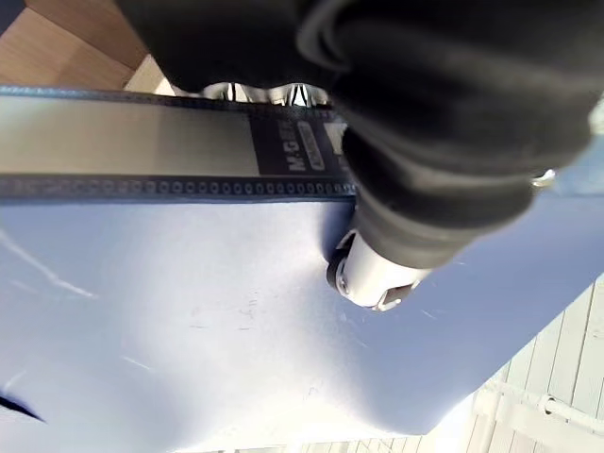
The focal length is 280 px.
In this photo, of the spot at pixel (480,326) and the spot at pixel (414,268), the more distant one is the spot at pixel (480,326).
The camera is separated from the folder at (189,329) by 116 mm.
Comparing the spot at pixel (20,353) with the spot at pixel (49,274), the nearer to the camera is the spot at pixel (49,274).
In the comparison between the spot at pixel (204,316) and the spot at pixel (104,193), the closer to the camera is the spot at pixel (104,193).
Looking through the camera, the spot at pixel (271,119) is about 97 mm away.
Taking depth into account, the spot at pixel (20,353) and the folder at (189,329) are 64 mm apart.
